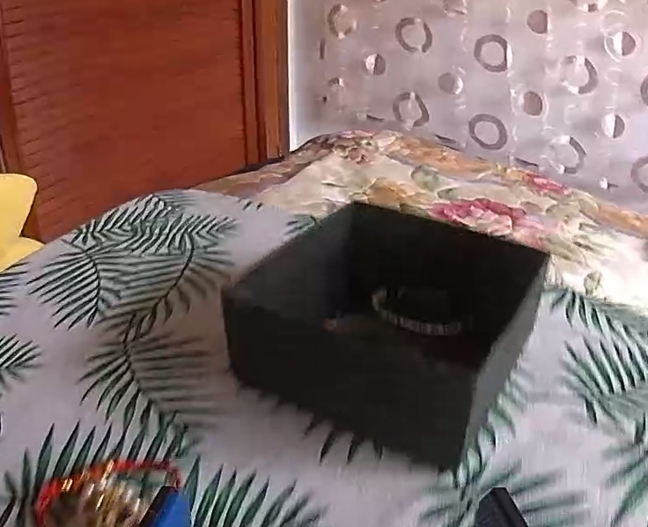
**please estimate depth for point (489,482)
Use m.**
0.216m

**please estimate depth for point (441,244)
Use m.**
0.315m

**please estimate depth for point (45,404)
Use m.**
0.266m

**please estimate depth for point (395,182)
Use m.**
1.296m

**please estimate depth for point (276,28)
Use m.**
2.212m

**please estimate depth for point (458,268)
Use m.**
0.311m

